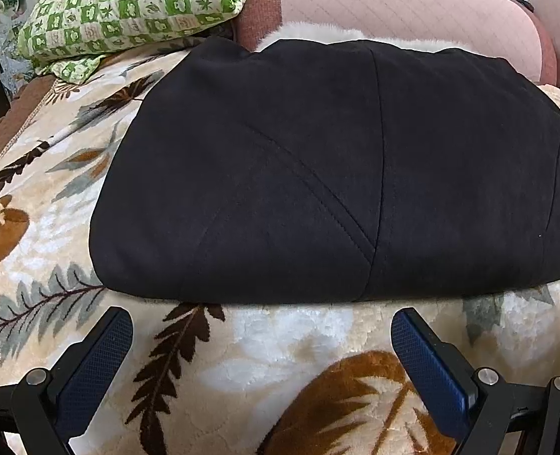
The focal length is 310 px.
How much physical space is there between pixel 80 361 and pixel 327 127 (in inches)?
6.37

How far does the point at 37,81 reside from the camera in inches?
18.13

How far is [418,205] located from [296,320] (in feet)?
0.32

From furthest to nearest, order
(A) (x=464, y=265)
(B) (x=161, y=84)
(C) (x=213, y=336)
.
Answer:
(B) (x=161, y=84) > (C) (x=213, y=336) > (A) (x=464, y=265)

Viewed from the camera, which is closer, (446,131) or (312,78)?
(446,131)

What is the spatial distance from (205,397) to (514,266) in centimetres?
20.0

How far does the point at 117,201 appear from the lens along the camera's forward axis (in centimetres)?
18.1

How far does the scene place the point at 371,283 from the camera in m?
0.16

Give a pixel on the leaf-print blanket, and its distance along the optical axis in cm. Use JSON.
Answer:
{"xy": [30, 303], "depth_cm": 17.2}

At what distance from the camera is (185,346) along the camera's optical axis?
6.67 inches

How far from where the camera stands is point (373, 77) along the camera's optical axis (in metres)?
0.18

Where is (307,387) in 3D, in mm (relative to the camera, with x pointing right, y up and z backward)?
(16, -88, -154)

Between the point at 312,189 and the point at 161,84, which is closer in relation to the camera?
the point at 312,189

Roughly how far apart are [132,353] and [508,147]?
28.1 centimetres

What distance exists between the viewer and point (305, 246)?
152 mm

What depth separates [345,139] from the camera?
163mm

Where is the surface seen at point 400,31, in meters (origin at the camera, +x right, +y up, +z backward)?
(0.234, 0.368, -0.468)

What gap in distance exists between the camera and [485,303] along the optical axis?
188mm
